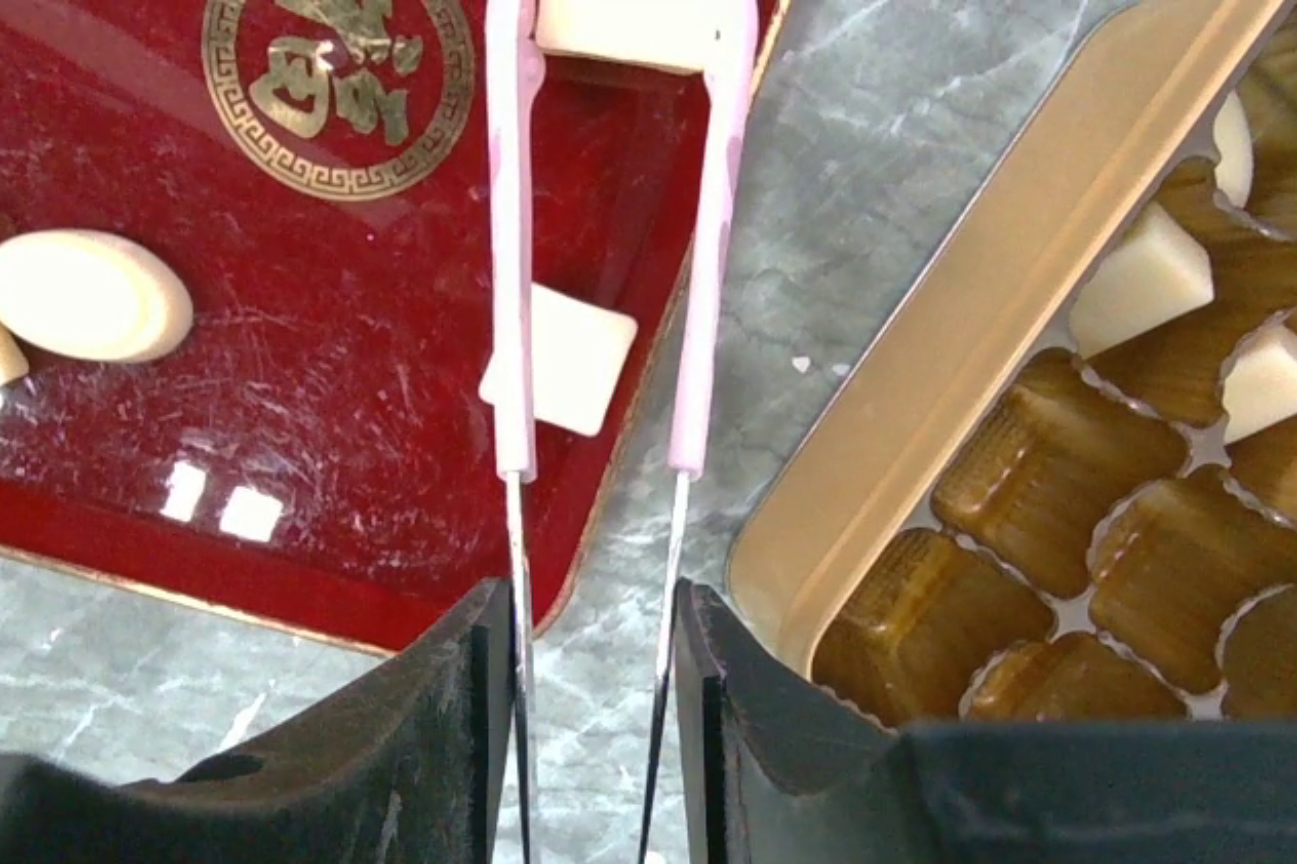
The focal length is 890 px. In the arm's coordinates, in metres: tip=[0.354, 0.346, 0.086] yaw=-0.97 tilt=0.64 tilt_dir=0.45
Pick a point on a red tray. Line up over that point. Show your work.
Red tray: pixel (25, 113)
Going straight down, the gripper lands at: (582, 514)
Gap right in the image ≈ -0.112 m
Gap up in the image ≈ 0.085 m
Image right, in the arm's axes = (cos(yaw), sin(yaw)) = (cos(-0.97), sin(-0.97)) = (0.565, -0.825)
Image up, in the arm's axes = (-sin(yaw), cos(yaw)) = (0.825, 0.565)
Move = gap right × image right + gap up × image up = -0.112 × (0.565, -0.825) + 0.085 × (0.825, 0.565) = (0.007, 0.140) m
New position = tip + move = (0.354, 0.346) + (0.007, 0.140) = (0.361, 0.486) m
Distance to move = √(0.007² + 0.140²) = 0.140 m
Lined up already (within 0.02 m)? 0.140 ≥ 0.02, so no
